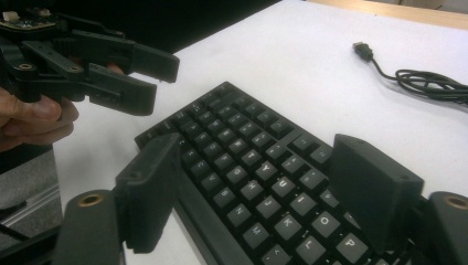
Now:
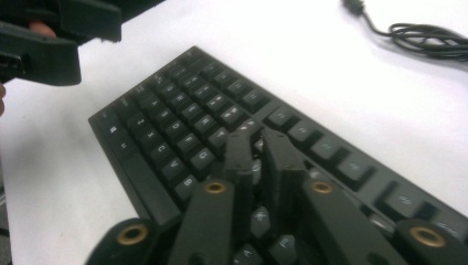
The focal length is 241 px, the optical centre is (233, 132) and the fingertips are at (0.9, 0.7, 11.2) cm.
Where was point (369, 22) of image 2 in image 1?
[377, 67]
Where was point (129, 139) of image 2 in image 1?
[172, 156]
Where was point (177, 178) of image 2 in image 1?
[214, 189]
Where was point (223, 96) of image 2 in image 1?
[253, 124]
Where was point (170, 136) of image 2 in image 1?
[208, 155]
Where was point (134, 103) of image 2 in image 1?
[175, 126]
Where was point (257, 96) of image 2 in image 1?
[282, 125]
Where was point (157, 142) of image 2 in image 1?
[196, 160]
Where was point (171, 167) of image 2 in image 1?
[209, 180]
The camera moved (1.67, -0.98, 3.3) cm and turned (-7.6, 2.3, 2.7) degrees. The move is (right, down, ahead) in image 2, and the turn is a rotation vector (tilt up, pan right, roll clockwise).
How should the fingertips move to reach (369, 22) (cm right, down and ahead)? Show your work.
In image 1: (377, 67)
Lens distortion: small
Corrected for the turn = (377, 67) rotated by (7.6, -2.3, -2.7) degrees = (367, 26)
Parallax in y = 26 - 22 = 4 px, too small to triangulate
Depth ≈ 23.4 cm
Right of the camera ≈ 13.3 cm
Down from the camera ≈ -10.8 cm
From the fingertips = (right, down, depth) - fingertips = (13.3, -10.8, 23.4) - (0.9, 0.7, 11.2) = (12.4, -11.5, 12.2) cm
Would closing now pinch that exact spot? no
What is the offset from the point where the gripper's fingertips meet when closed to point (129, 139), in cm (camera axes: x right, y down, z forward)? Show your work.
In image 1: (172, 156)
Lens distortion: small
Corrected for the turn = (172, 156) rotated by (7.6, -2.3, -2.7) degrees = (162, 127)
Parallax in x = 162 - 129 = 33 px
Pixels from centre = 162 - 233 = -71 px
Depth = (focal length · move right - pixels from centre · move ahead) / parallax = (241 · 1.67 - (-71) · 3.3) / 33 = (402.47 - (-234.3)) / 33 = 636.77 / 33 = 19.3 cm
Right of the camera = (x - centre x) · depth / focal length = (129 - 233) · 19.3 / 241 = -8.3 cm
Down from the camera = (y - centre y) · depth / focal length = (139 - 132) · 19.3 / 241 = 0.6 cm
From the fingertips = (right, down, depth) - fingertips = (-8.3, 0.6, 19.3) - (0.9, 0.7, 11.2) = (-9.2, -0.1, 8.1) cm
Would closing now pinch that exact spot? no
